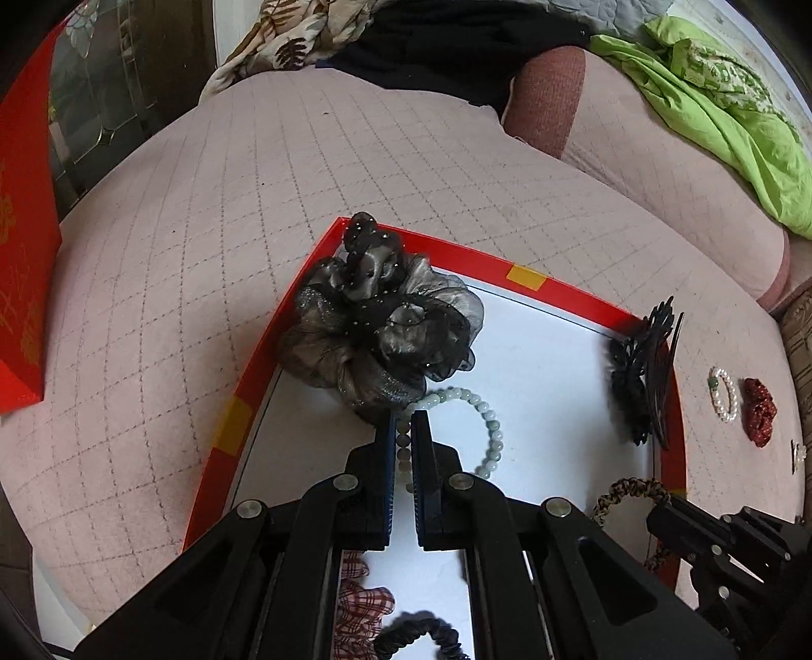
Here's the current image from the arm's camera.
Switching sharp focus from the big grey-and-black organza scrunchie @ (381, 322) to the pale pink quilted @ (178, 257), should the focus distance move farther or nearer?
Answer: farther
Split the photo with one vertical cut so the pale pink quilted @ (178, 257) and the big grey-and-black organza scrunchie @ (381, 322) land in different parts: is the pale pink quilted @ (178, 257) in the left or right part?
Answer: left
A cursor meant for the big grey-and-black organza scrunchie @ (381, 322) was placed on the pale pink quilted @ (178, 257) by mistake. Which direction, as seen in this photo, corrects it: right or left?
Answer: right
